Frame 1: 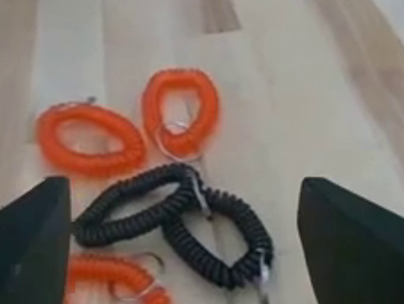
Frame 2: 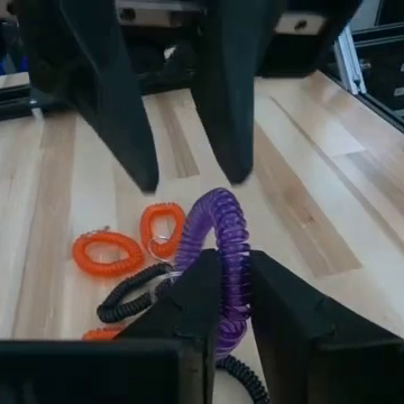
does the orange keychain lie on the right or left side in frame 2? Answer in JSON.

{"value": "left"}

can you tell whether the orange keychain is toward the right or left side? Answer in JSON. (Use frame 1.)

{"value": "left"}

